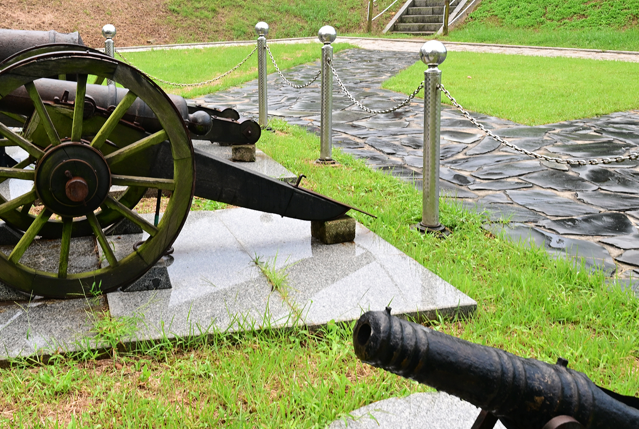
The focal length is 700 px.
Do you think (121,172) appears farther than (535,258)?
No

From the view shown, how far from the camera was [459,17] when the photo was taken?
2053 centimetres

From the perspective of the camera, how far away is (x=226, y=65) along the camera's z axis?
15.3 meters

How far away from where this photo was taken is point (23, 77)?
2.91 metres

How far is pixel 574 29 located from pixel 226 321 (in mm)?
16874

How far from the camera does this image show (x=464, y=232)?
474cm

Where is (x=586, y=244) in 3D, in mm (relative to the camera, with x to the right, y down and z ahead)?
(1581, 160, 4695)

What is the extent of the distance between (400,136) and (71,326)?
5.52 metres

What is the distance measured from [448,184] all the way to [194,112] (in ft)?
8.31

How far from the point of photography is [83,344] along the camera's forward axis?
114 inches

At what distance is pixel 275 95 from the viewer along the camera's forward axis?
1147cm

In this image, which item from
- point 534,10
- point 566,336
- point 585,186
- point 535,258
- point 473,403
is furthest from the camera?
point 534,10

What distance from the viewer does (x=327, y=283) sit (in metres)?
3.66

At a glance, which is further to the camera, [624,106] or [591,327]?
[624,106]

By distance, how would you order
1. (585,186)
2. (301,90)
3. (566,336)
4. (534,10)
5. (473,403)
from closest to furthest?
1. (473,403)
2. (566,336)
3. (585,186)
4. (301,90)
5. (534,10)

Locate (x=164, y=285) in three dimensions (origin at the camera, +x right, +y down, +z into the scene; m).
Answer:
(-0.79, 0.36, 3.52)

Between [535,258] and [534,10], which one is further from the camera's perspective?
[534,10]

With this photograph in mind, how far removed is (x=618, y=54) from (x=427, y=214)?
1221cm

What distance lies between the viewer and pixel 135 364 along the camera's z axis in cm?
283

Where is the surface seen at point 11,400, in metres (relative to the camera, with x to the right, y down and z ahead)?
(-1.13, 0.69, 2.51)

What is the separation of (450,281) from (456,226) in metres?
1.10

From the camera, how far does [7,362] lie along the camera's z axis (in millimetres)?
2745

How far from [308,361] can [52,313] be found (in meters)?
1.22
